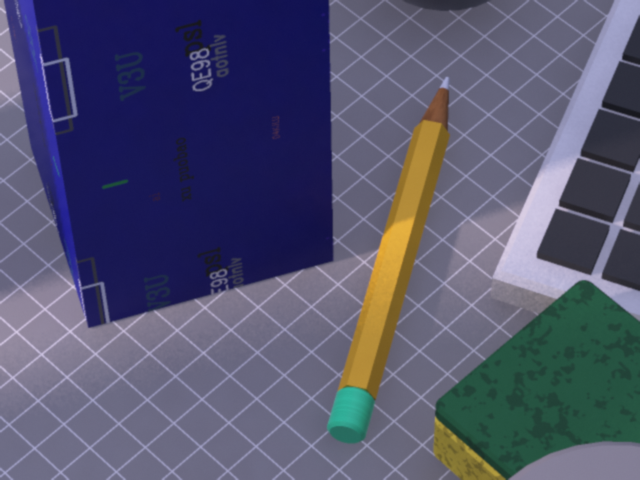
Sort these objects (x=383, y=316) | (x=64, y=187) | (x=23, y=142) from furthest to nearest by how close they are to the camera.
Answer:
(x=23, y=142) → (x=383, y=316) → (x=64, y=187)

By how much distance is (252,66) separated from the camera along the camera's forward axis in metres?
0.615

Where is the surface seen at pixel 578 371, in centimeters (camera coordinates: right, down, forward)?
(6.8, 3.5, 64.5)

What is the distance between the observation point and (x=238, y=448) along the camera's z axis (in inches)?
26.14

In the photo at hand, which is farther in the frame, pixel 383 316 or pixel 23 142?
pixel 23 142

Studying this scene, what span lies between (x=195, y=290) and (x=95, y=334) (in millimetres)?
31

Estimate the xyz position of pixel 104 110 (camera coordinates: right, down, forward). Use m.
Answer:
(-0.054, -0.032, 0.611)

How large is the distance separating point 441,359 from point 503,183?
6.3cm

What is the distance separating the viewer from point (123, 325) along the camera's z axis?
0.687 meters

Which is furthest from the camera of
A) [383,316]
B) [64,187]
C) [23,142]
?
[23,142]

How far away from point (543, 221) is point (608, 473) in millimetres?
199

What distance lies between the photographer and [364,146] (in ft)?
2.368

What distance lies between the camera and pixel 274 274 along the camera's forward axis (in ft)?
2.276

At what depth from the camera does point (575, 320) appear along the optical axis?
654mm

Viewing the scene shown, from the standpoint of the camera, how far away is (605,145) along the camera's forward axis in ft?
2.295

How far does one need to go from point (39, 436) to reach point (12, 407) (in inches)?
0.48

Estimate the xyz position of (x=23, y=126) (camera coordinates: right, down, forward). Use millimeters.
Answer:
(-88, -34, 728)

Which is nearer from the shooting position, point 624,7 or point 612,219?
point 612,219

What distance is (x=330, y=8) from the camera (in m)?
0.752

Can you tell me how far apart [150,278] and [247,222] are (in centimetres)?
3.2

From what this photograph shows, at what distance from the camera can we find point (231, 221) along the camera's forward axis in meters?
0.666

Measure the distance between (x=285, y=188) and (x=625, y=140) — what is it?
0.345ft
